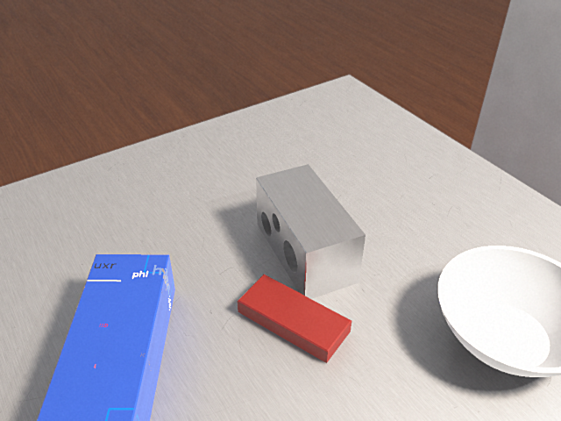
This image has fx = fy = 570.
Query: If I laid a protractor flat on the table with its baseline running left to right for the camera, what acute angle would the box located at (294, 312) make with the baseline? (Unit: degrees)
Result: 35°
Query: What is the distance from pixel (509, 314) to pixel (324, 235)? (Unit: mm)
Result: 141 mm
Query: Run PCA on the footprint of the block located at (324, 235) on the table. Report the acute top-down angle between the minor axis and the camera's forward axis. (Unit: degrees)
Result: 66°
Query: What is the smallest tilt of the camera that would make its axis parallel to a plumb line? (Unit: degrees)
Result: 50°
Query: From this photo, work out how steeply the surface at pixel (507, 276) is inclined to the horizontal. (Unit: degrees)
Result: 55°
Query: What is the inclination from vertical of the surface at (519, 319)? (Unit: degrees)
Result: 90°
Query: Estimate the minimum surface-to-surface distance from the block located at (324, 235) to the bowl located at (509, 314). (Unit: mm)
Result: 55 mm
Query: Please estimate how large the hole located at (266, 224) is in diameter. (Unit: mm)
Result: 20 mm
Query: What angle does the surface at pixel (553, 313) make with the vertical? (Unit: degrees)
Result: 39°
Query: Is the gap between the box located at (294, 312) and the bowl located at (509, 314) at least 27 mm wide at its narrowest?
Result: yes
